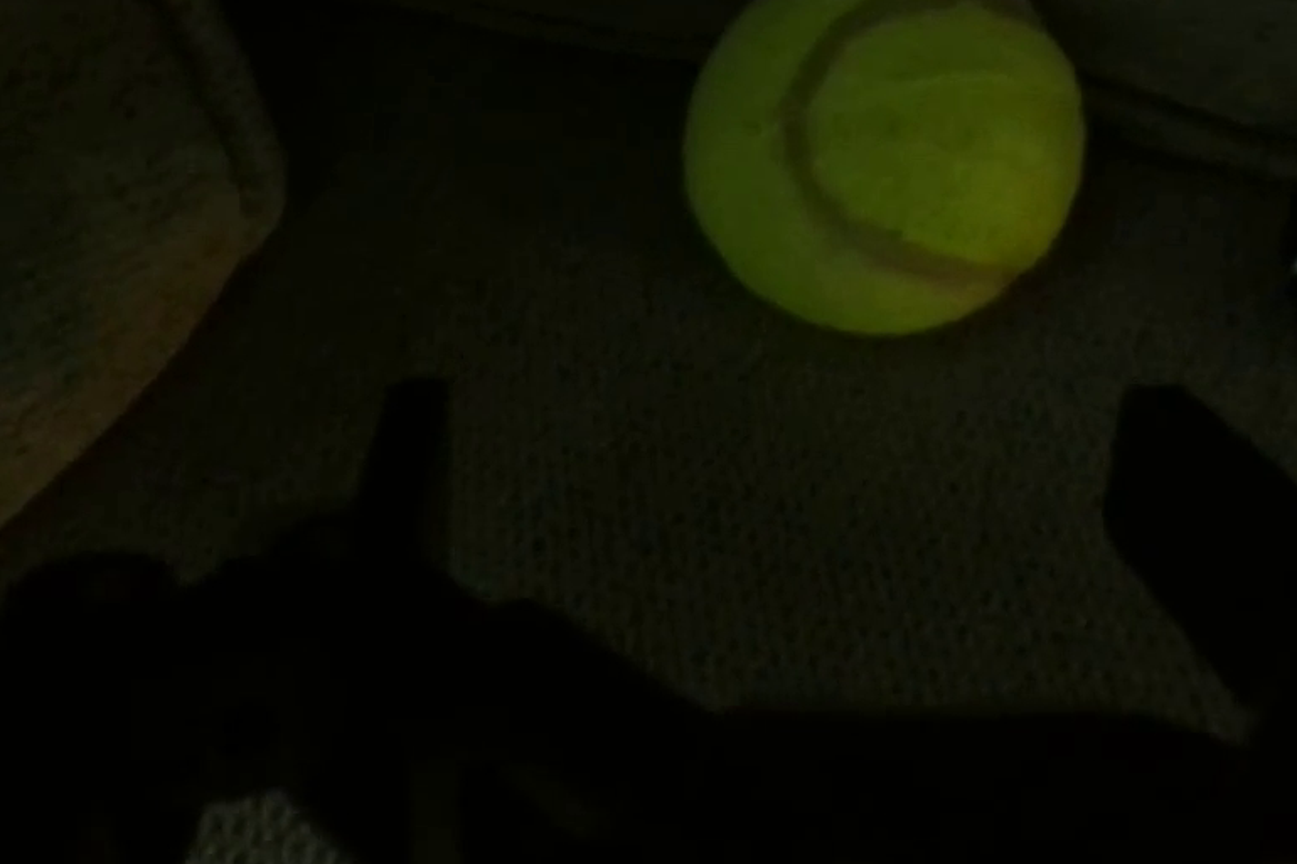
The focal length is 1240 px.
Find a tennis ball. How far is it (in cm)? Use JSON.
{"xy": [883, 122], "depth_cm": 18.1}
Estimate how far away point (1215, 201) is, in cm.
22.7
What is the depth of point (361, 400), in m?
0.21
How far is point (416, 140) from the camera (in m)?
0.24
